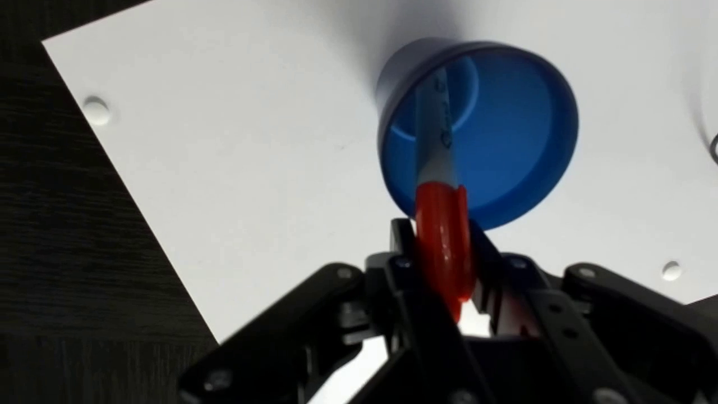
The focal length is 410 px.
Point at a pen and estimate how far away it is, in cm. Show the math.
Location: (438, 207)
Endpoints: (414, 202), (466, 197)
Size in pixels = √((466 - 414)² + (202 - 197)²) = 52 px
Actual size ≈ 1.9 cm
Distance = focal length × actual size / size in pixels = 410 × 1.9 / 52 = 15.0 cm
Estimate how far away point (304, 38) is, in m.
0.22
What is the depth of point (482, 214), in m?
0.19
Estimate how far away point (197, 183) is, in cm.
23.8
